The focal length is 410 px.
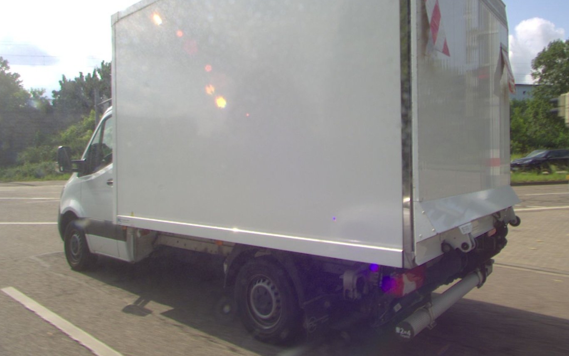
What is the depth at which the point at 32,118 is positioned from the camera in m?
40.4

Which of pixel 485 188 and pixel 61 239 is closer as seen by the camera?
pixel 485 188

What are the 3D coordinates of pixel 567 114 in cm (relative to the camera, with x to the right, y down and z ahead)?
(743, -162, 1062)

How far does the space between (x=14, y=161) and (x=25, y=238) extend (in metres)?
34.3

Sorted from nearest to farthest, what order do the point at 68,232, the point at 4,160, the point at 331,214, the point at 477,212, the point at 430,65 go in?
the point at 331,214 < the point at 430,65 < the point at 477,212 < the point at 68,232 < the point at 4,160

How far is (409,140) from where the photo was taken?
8.96 feet

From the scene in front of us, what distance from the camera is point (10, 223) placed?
10608 millimetres

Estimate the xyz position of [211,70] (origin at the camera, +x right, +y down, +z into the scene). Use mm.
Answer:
(-608, -867, 3382)

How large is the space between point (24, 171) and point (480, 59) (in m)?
38.3

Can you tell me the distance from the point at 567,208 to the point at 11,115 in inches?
1784

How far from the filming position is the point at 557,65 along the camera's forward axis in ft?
120

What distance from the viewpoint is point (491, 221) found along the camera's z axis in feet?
12.4

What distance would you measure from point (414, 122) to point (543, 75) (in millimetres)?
43541

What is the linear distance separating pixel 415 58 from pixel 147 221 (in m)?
2.87

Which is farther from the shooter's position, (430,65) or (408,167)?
(430,65)

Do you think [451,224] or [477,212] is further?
[477,212]

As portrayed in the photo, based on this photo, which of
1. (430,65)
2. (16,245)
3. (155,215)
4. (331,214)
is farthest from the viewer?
(16,245)

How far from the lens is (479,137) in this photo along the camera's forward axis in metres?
3.93

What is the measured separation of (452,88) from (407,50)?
1.04 metres

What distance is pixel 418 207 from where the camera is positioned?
2.84 m

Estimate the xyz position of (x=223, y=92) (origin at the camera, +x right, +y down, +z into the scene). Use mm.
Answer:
(-489, -668, 3293)

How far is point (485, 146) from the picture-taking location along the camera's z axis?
4063 millimetres

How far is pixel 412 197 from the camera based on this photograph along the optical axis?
2.76 metres
